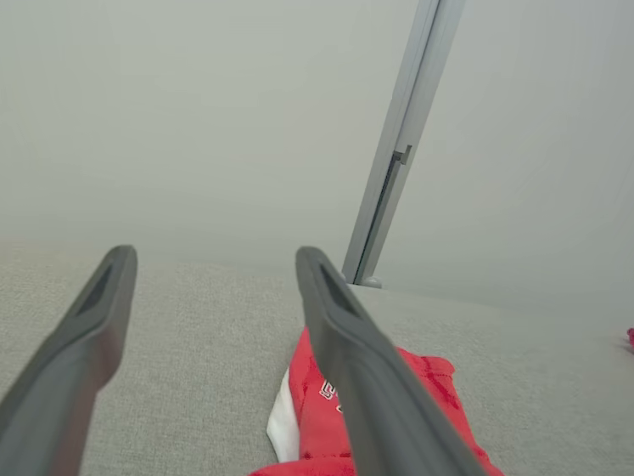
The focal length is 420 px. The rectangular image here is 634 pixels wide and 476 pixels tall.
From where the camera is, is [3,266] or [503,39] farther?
[503,39]

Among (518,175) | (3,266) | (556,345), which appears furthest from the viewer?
(518,175)

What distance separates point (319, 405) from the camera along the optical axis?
267 mm

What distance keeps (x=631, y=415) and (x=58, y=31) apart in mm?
848

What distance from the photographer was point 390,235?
82.3 centimetres

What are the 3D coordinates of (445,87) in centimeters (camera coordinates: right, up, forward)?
(20.5, 24.6, 72.8)

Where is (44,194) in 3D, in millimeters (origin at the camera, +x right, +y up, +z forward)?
(-497, 80, 678)

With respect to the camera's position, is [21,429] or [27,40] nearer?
[21,429]

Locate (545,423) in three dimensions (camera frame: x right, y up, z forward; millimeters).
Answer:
(173, -143, 357)

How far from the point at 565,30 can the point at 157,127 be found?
0.671 m

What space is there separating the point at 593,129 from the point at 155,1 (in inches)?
29.83

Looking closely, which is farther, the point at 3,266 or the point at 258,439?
the point at 3,266

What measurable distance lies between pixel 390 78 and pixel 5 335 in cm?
64.9

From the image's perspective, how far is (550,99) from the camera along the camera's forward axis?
762mm

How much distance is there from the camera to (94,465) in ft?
0.709

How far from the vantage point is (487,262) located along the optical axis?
87.2 cm

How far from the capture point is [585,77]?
756mm

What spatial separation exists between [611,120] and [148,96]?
78.1 centimetres

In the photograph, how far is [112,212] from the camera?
71.3 cm

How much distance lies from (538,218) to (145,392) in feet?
2.579

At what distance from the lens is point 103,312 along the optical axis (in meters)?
0.075

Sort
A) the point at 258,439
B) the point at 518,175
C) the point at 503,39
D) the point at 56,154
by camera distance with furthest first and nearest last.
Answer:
the point at 518,175 > the point at 503,39 > the point at 56,154 > the point at 258,439

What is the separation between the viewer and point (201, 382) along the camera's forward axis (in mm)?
296
